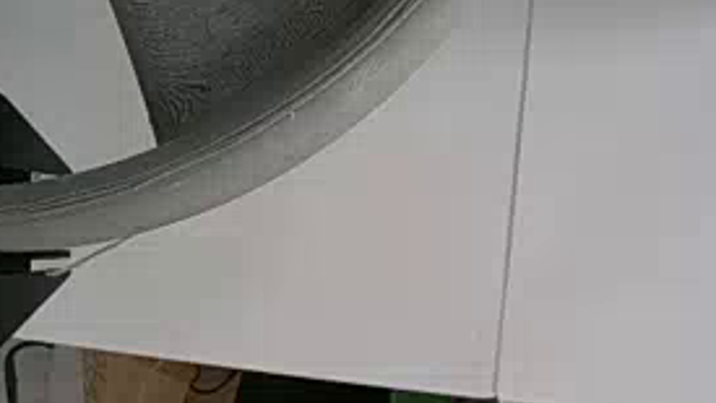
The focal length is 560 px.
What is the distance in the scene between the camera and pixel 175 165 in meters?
0.11

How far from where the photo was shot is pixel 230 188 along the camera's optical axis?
0.374ft

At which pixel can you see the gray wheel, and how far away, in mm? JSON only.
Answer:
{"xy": [264, 144], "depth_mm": 110}

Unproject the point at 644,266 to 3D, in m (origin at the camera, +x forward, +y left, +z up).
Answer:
(0.340, -0.163, -0.038)

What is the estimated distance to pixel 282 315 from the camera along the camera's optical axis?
36.5 cm

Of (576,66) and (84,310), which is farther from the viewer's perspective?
(84,310)

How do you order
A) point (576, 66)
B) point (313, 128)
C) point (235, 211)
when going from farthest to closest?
point (235, 211) > point (576, 66) > point (313, 128)

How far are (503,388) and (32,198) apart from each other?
0.32 metres

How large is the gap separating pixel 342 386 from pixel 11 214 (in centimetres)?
125.1

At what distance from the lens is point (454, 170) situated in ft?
1.13

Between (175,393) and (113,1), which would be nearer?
(113,1)

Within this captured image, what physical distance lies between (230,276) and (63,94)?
0.555ft

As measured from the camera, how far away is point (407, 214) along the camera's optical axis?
0.35 meters

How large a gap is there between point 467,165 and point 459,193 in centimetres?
1.8

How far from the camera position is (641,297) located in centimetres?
34.2

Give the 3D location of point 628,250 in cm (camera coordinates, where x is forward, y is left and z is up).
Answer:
(34.0, -15.5, -2.9)

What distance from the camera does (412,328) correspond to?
35.8 centimetres

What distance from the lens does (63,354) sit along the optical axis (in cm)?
69.8
